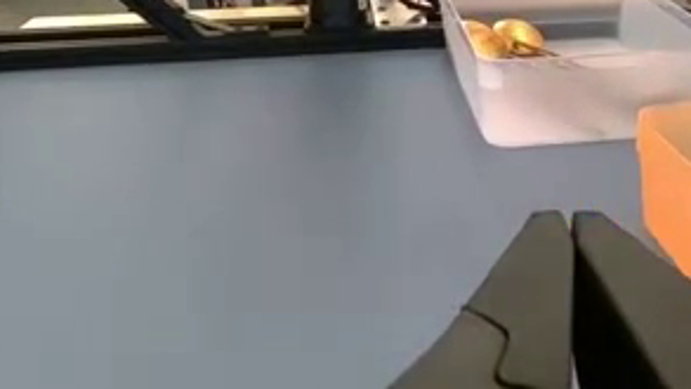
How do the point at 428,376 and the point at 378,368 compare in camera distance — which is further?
the point at 378,368

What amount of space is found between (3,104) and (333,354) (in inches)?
17.26

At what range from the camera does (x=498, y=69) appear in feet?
1.62

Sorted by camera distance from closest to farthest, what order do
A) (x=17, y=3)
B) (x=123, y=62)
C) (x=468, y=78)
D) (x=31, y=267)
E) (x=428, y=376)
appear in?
(x=428, y=376)
(x=31, y=267)
(x=468, y=78)
(x=123, y=62)
(x=17, y=3)

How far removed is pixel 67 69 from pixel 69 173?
0.772 ft

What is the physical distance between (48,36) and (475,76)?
0.45 m

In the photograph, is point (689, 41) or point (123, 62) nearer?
point (689, 41)

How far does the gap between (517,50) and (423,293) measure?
1.157 ft

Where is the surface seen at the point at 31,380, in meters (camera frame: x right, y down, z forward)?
(-0.130, 0.078, 0.359)

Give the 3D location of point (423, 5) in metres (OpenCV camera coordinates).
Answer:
(0.079, -0.189, 0.756)

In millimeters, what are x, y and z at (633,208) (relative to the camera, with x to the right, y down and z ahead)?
(170, 9, 435)

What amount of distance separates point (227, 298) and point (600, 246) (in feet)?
1.06

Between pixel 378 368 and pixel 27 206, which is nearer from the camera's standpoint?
pixel 378 368

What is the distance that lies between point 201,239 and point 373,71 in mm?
287

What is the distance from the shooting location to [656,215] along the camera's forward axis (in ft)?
1.32

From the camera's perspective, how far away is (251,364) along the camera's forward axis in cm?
35.3

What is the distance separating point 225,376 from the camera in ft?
1.15

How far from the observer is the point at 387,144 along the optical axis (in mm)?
542

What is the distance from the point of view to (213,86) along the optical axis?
67.7cm

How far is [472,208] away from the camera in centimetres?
45.5

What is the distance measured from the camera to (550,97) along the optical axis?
500 millimetres

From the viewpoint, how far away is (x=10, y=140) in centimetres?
60.1

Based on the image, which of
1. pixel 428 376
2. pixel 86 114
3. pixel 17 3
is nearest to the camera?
pixel 428 376
